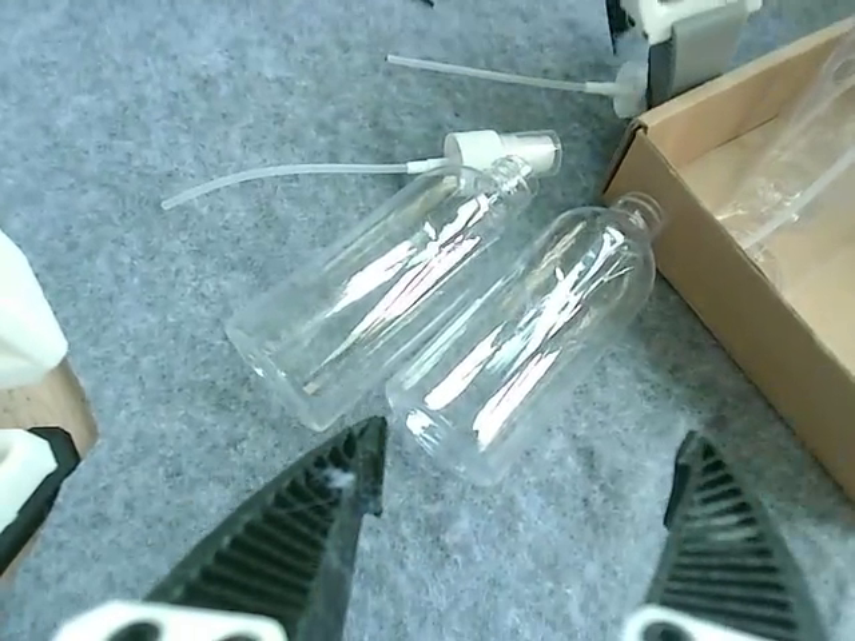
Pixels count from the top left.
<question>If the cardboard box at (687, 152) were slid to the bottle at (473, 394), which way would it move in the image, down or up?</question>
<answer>down</answer>
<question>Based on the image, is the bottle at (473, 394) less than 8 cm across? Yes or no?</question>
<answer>yes</answer>
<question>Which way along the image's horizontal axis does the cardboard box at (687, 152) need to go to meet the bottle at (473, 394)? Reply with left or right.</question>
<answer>left</answer>
